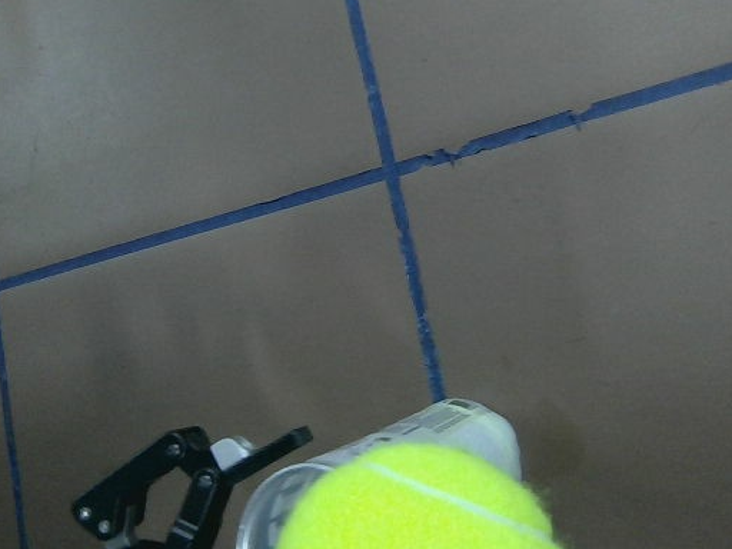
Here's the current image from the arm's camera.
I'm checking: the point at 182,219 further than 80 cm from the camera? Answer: No.
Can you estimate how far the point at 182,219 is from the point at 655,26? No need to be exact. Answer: 36 cm.
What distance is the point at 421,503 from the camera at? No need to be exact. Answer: 17 cm.
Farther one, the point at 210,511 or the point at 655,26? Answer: The point at 655,26.
